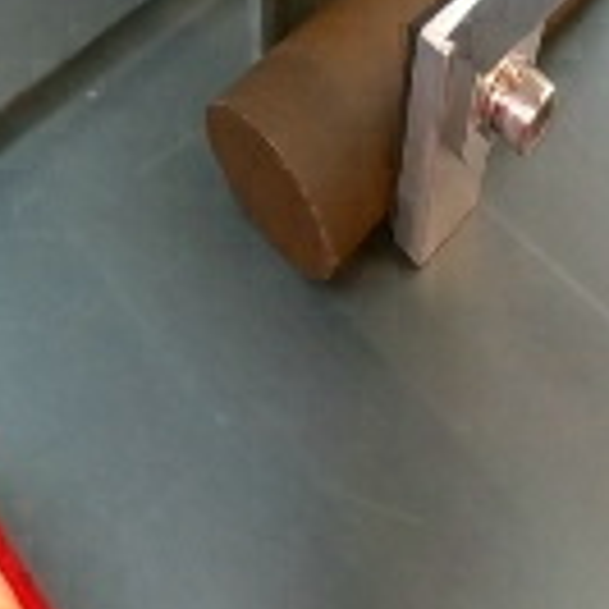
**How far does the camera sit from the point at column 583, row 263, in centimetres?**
14.0 centimetres

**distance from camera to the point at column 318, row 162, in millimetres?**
133 millimetres

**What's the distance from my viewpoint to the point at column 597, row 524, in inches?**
4.6 inches

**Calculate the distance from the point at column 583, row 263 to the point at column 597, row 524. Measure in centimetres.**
4.1 centimetres

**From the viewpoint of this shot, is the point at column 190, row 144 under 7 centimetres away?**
no

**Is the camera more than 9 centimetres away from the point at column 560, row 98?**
yes

